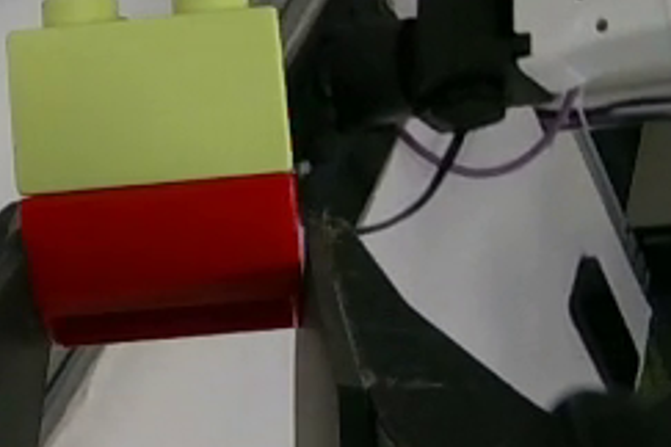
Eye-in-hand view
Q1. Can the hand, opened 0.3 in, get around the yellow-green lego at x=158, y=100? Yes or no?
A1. No.

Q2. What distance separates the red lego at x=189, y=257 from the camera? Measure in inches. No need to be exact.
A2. Roughly 5 in.

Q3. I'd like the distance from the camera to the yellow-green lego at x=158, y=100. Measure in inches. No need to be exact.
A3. Roughly 5 in.

